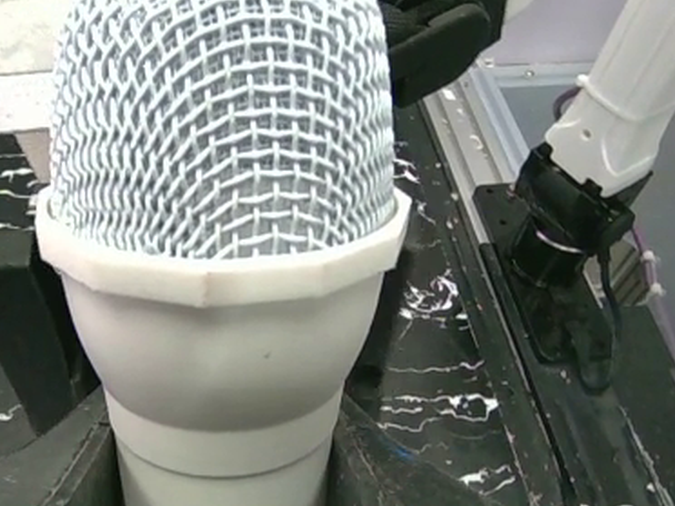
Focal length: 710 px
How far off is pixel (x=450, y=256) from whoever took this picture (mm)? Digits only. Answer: 684
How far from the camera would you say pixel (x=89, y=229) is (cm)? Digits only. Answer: 7.7
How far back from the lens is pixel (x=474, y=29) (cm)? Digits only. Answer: 26.1
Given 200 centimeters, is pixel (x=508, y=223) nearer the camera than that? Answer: Yes.
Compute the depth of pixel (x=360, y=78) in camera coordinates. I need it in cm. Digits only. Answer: 8.1
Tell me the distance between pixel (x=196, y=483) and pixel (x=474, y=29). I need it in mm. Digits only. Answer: 209
